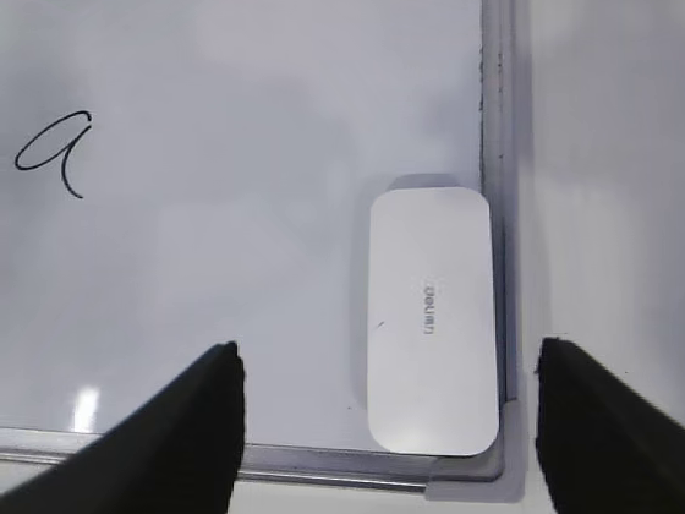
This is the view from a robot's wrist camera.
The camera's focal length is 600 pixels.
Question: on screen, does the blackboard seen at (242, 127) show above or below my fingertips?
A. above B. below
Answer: A

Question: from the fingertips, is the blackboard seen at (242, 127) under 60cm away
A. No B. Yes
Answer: B

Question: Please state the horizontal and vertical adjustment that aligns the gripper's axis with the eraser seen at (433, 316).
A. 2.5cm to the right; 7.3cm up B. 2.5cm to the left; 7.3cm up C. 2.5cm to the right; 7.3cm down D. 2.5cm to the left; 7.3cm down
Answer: C

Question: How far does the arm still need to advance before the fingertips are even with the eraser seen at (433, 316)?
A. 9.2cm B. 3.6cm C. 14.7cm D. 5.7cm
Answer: C

